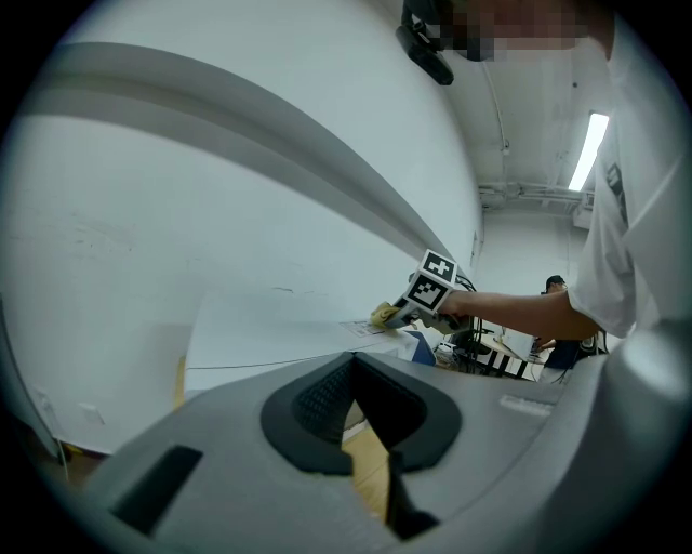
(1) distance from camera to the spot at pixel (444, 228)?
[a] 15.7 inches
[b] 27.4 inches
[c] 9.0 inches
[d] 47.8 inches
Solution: [d] 47.8 inches
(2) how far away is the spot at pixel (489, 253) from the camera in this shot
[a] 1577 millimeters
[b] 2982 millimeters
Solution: [b] 2982 millimeters
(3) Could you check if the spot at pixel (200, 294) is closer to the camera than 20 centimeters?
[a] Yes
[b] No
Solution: [b] No
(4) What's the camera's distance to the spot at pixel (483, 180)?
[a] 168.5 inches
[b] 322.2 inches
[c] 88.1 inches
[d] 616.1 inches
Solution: [c] 88.1 inches
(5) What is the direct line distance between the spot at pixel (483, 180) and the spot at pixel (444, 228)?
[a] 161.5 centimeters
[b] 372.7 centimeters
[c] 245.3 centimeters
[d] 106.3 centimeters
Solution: [c] 245.3 centimeters
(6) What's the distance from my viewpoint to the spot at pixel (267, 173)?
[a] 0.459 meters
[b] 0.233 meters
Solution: [a] 0.459 meters
